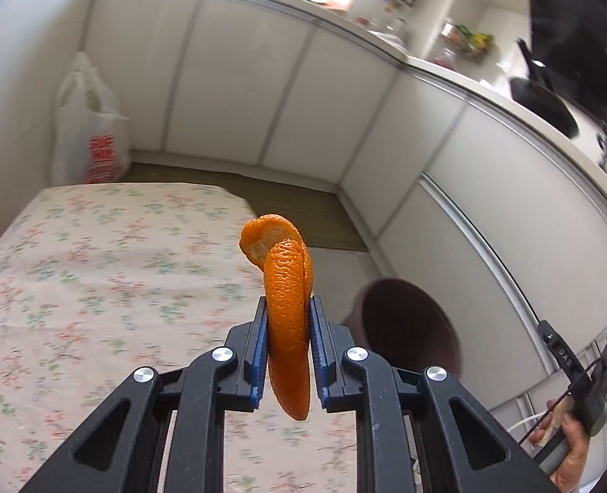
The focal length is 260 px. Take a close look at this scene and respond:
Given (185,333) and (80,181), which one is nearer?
(185,333)

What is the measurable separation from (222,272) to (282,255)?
0.921 feet

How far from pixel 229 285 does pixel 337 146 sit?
0.888 meters

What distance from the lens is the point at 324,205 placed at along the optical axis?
116.9 centimetres

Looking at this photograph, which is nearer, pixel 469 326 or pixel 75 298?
pixel 75 298

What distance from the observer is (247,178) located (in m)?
1.064

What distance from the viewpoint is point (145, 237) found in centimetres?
35.6

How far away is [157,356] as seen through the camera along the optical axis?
0.248 m

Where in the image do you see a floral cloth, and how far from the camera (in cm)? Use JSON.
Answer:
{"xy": [85, 279], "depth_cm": 26.0}

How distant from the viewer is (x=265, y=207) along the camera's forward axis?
98.1 cm

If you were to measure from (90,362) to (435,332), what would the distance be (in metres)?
0.602

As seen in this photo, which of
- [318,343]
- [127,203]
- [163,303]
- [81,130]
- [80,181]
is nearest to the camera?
[318,343]

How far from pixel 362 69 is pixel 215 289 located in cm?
95.0

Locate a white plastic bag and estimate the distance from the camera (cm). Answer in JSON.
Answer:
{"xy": [89, 132], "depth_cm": 50.9}

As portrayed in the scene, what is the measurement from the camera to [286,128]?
3.077 ft

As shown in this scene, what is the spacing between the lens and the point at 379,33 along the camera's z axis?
2.996 ft

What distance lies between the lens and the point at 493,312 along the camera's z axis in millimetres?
525

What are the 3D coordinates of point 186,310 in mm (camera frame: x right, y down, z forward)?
(-152, 85, 308)

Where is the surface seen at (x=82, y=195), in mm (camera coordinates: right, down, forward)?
(-410, -93, 346)

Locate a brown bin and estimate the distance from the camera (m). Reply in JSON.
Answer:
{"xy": [408, 329], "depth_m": 0.536}
